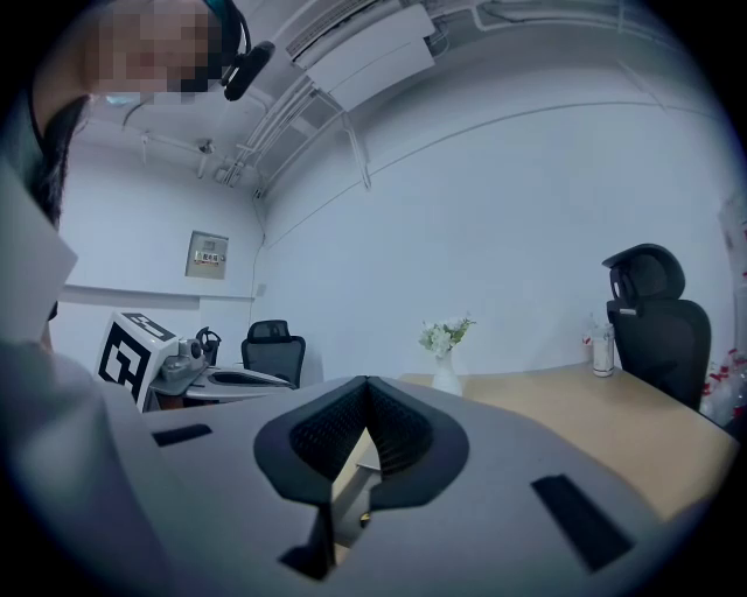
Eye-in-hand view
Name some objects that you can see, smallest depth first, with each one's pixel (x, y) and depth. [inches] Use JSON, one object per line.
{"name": "white flower bouquet", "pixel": [439, 338], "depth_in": 19.5}
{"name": "white vase", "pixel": [445, 379], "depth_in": 19.6}
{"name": "black office chair", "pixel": [281, 357], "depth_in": 47.0}
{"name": "black office chair", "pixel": [274, 329], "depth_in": 49.8}

